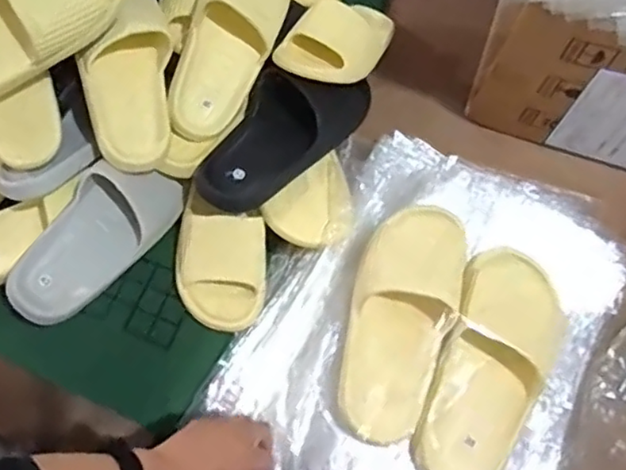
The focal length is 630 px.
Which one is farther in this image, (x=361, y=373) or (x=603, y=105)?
(x=603, y=105)

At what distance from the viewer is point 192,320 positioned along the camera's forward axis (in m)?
0.708

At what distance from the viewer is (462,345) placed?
25.09 inches

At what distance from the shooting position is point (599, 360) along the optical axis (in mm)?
693

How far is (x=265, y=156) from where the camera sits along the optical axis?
2.294ft

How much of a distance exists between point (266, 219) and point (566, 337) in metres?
0.327

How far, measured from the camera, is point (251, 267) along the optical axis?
70.3cm

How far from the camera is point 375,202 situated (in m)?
0.733

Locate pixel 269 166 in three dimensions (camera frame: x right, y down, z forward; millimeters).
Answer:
(-52, -78, 698)

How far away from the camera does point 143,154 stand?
0.677m

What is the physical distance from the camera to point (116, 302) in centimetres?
71.2

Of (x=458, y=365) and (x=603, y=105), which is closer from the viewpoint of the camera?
(x=458, y=365)

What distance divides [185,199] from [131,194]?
0.235 feet

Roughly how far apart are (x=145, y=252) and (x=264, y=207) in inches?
6.00

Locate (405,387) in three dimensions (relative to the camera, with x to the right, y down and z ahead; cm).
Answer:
(8.5, 14.4, 63.8)

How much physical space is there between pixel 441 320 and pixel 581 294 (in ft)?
0.542

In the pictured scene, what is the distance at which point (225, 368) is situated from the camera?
690 millimetres

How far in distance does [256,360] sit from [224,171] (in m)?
0.210

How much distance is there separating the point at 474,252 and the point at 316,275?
178 mm

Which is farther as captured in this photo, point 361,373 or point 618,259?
point 618,259

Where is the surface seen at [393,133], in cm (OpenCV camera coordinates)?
(9.5, -12.5, 77.4)
